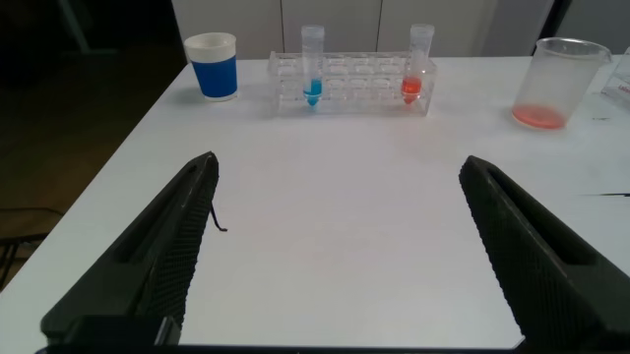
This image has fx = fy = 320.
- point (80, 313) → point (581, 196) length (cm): 44.7
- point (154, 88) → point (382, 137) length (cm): 240.6
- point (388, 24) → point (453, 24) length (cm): 26.7
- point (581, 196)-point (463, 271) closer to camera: point (463, 271)
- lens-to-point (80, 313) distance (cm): 6.2
